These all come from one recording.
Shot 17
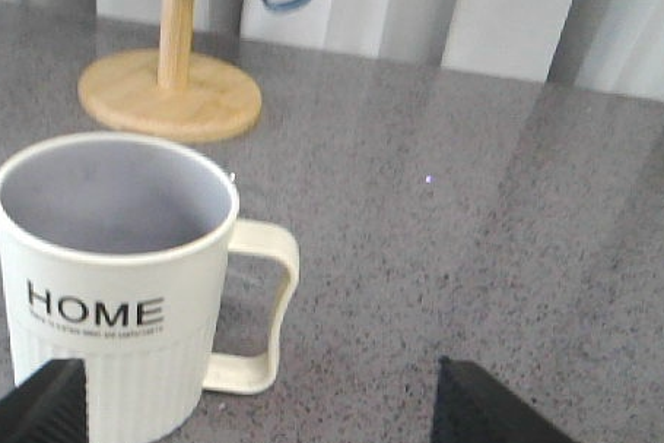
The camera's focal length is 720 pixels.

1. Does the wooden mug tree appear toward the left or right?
left
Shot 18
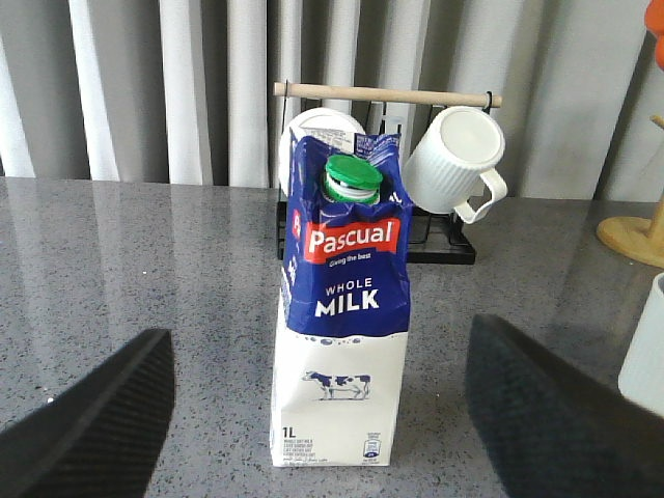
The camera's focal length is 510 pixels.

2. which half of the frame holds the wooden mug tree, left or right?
right
